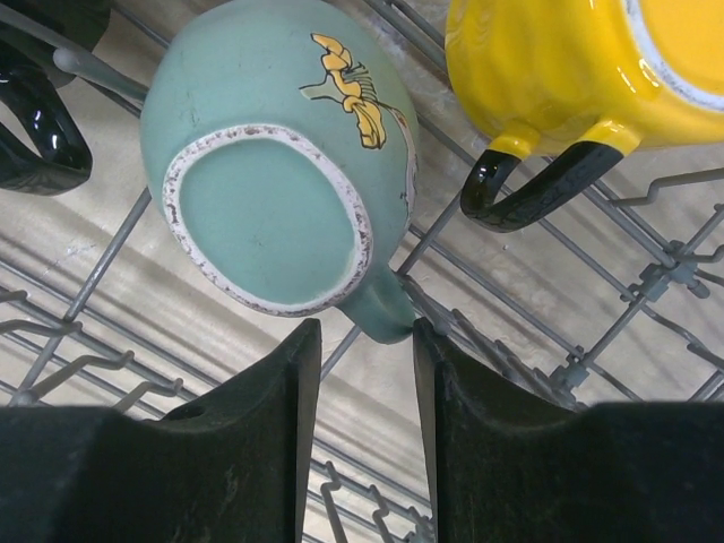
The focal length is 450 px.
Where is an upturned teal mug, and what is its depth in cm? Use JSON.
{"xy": [273, 192], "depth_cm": 9.7}
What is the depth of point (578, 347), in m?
0.234
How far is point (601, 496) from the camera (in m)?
0.035
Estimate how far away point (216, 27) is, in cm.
10.6
